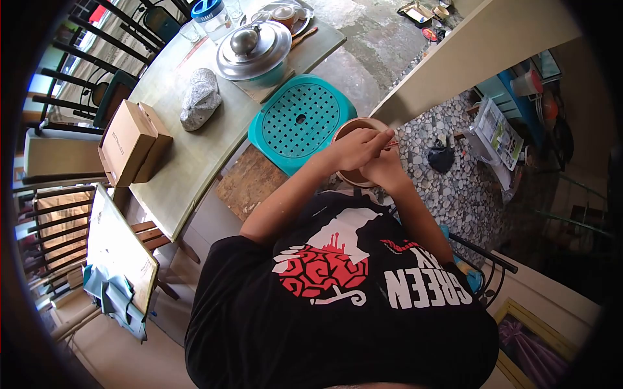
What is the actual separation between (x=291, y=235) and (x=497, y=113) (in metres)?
2.03

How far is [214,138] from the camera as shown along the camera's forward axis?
0.66 meters

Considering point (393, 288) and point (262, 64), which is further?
point (262, 64)

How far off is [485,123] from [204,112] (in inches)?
74.17

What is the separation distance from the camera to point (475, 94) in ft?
4.89

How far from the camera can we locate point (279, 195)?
0.34 m

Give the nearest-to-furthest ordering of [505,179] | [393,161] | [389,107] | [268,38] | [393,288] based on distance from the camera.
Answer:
[393,288] < [393,161] < [268,38] < [389,107] < [505,179]

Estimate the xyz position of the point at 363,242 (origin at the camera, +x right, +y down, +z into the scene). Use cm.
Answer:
(6.5, 7.8, 28.2)

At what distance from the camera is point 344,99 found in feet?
1.92

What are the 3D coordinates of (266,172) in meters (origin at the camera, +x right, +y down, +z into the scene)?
(-0.298, -0.098, 1.115)

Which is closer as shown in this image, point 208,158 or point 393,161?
point 393,161

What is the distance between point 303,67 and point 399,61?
1.33 metres

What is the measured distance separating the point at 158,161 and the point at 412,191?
3.086 ft

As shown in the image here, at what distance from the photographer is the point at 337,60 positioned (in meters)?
1.43

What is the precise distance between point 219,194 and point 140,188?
1.628 ft

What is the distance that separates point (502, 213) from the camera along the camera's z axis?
5.275 ft

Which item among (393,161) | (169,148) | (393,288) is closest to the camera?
(393,288)

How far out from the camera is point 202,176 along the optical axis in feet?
2.21

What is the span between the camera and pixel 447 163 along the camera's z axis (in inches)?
59.90

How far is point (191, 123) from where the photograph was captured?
0.59 m

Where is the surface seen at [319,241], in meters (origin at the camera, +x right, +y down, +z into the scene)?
(0.001, 0.080, 0.302)

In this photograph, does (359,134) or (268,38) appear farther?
(268,38)

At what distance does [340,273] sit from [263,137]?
0.49m
